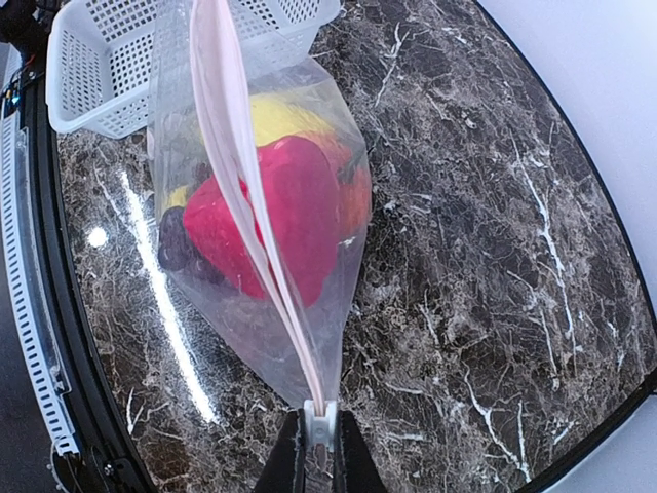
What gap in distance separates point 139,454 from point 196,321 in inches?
7.09

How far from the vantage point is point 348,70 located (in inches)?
16.58

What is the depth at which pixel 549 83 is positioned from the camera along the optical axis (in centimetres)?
43.6

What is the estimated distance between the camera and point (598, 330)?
1.164 ft

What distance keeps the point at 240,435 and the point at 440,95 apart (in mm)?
476

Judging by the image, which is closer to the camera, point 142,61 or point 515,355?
point 515,355

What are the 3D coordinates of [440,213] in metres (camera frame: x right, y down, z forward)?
(0.139, -0.039, 0.382)

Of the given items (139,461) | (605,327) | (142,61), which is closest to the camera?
(139,461)

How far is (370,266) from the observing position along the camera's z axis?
36.9 centimetres

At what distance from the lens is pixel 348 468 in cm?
6.5

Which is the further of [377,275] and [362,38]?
[362,38]

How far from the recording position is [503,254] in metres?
0.373

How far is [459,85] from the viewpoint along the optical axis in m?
0.420

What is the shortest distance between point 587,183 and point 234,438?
562 mm

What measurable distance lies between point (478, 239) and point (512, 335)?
0.119 meters

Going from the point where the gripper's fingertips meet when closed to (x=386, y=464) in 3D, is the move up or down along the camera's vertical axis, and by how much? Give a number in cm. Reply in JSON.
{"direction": "down", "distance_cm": 18.2}

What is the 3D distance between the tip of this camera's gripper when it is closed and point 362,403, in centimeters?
27.4

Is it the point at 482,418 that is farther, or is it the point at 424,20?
the point at 424,20

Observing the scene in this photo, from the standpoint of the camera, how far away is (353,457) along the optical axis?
0.224ft

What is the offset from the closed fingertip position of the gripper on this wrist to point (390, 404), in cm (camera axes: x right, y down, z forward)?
(7.5, 11.3, 24.6)

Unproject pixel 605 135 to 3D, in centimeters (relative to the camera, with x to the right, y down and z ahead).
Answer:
(42.0, -16.4, 37.8)

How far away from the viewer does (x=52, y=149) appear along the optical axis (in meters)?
0.395

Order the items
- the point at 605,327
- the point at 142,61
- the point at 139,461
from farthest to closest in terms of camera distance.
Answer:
the point at 142,61, the point at 605,327, the point at 139,461

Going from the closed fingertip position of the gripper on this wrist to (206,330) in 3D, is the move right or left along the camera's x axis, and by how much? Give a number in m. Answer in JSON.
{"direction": "left", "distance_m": 0.119}

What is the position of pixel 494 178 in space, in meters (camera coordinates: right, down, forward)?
(0.217, -0.085, 0.393)

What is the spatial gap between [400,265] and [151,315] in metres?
0.279

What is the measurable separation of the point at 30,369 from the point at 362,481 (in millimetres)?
483
